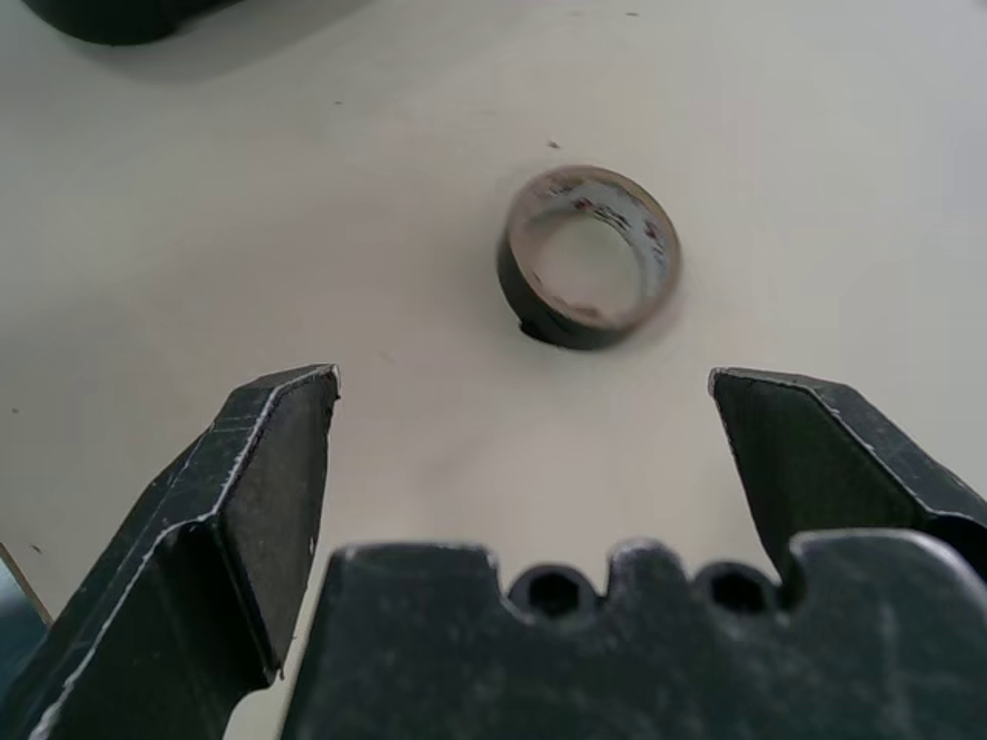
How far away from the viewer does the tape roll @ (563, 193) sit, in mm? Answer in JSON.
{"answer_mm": 190}

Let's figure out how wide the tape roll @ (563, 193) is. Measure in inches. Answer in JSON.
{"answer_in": 2.2}

